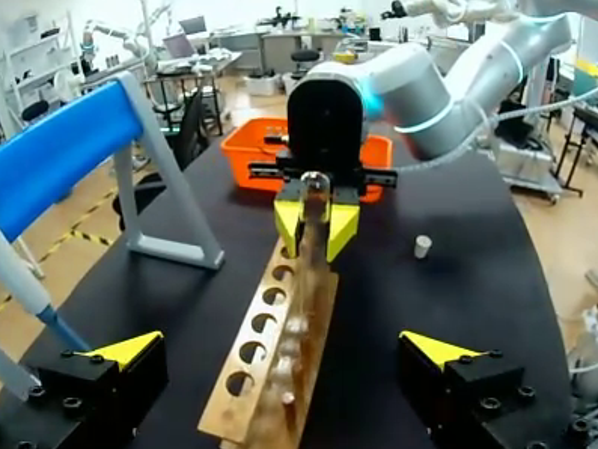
Q: Depth estimate for the point at x=359, y=333, please.
A: 0.35 m.
Q: For the point at x=348, y=26 and the point at x=348, y=178, whose distance to the camera is larger?
A: The point at x=348, y=26.
Q: From this vantage point, how far off is the point at x=252, y=39?
A: 4.54 m.
Q: How far apart are the point at x=348, y=178 and the point at x=360, y=8 in real space, point to point?
A: 5.00 m.
